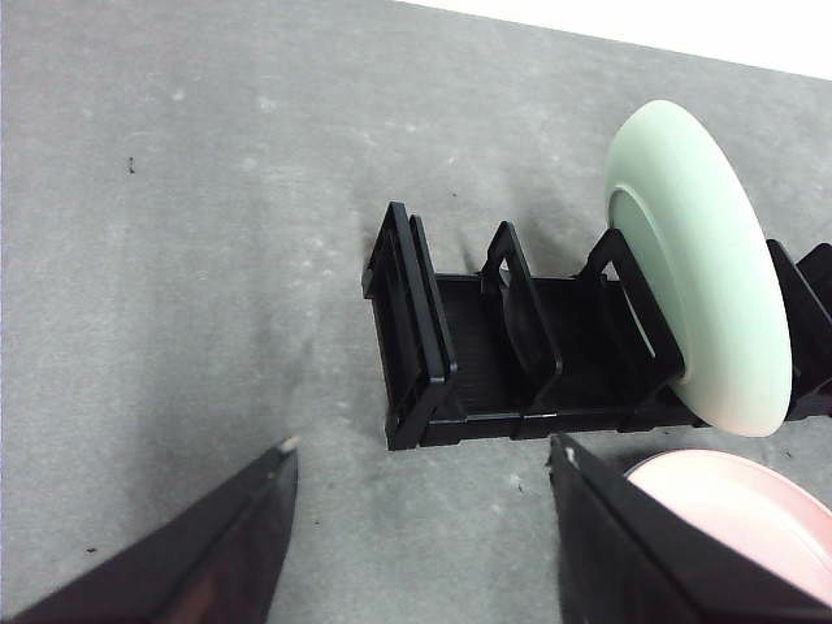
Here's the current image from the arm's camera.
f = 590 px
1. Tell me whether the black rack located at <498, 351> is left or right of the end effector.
Right, I think.
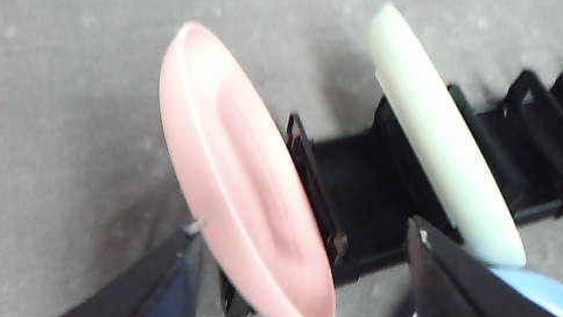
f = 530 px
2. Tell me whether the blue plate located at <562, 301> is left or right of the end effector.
Right, I think.
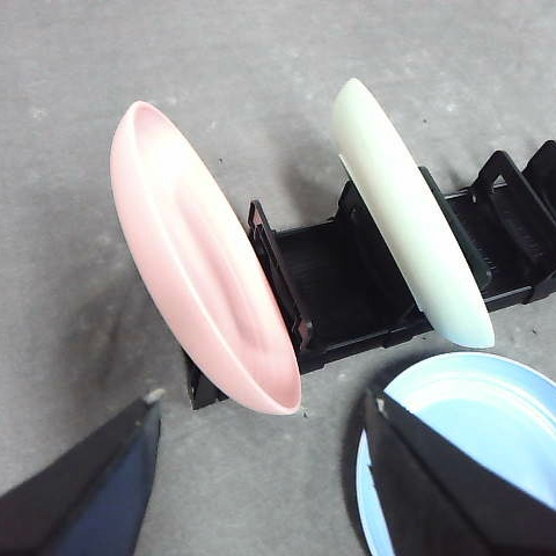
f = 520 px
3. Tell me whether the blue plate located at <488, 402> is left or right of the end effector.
Right, I think.
